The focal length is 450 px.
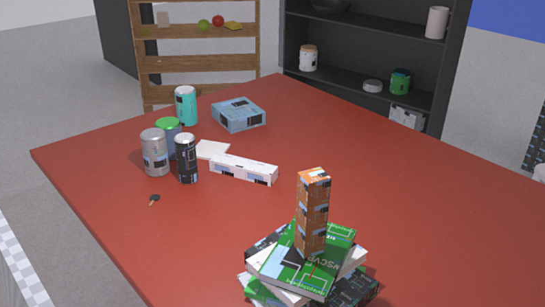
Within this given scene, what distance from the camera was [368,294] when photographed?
823 mm

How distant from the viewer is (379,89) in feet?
6.691

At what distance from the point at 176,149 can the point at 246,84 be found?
70.5 centimetres

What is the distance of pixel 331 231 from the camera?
90.0cm

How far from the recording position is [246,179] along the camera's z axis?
1.221m

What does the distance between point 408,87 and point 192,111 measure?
3.443 feet

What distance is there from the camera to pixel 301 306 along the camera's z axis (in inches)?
32.61

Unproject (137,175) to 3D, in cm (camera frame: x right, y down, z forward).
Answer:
(-37.0, 6.0, 123.7)

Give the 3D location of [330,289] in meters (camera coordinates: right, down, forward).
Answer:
(0.100, 0.235, 0.783)

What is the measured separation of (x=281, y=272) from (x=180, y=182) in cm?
49.3

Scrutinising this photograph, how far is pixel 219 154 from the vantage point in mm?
1266

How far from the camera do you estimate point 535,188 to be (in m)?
1.207

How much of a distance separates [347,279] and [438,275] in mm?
223

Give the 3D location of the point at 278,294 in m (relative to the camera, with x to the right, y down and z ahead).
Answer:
(0.010, 0.250, 0.805)

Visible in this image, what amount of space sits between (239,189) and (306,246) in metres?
0.404

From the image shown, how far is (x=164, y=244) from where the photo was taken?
3.294 feet

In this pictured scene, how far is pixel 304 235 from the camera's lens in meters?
0.806
